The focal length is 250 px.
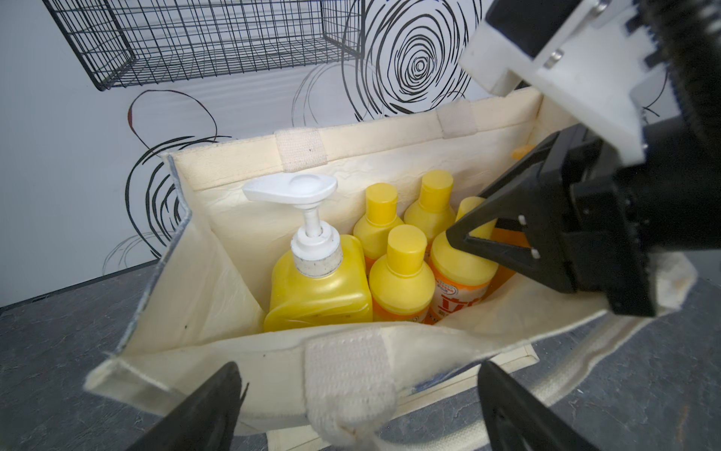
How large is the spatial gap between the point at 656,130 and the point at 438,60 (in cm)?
52.2

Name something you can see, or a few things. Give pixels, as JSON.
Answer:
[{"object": "loop handle", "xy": [344, 389]}, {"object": "shopping bag", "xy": [242, 348]}]

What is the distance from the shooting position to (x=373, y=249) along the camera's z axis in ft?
0.75

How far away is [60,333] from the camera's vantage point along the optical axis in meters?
0.40

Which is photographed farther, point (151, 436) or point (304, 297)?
point (304, 297)

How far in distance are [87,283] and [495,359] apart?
2.386 ft

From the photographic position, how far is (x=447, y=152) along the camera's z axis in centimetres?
25.4

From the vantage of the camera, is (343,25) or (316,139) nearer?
(316,139)

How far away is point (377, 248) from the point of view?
0.749 feet

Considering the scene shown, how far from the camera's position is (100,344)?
383mm

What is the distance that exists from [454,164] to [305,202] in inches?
7.16

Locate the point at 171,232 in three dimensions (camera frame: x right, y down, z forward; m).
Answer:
(-0.384, 0.009, 0.518)

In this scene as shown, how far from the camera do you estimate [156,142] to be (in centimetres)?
43.0

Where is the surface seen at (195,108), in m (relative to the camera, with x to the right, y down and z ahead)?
(-0.273, -0.189, 0.425)

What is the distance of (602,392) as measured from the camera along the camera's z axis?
1.034 feet

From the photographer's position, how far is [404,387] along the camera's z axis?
0.364ft

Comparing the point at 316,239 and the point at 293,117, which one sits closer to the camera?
the point at 316,239

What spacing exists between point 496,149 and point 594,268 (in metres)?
0.18
